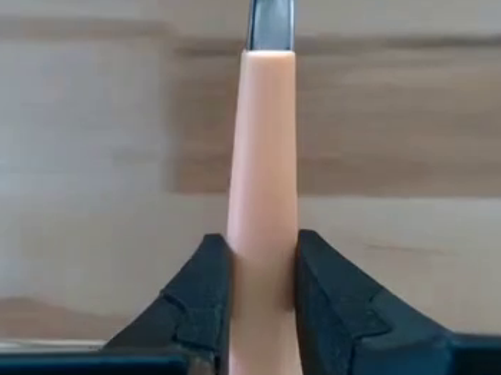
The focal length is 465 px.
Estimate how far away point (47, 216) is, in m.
0.130
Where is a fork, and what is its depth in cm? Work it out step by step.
Location: (262, 188)
Edge pixels: (232, 173), (295, 173)
Size in pixels = 295 - 232 = 63 px
True size: about 1.3 cm
Depth = focal length * true size / size in pixels = 465 * 1.3 / 63 = 9.6 cm
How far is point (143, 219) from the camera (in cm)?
13.1
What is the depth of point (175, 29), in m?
0.118
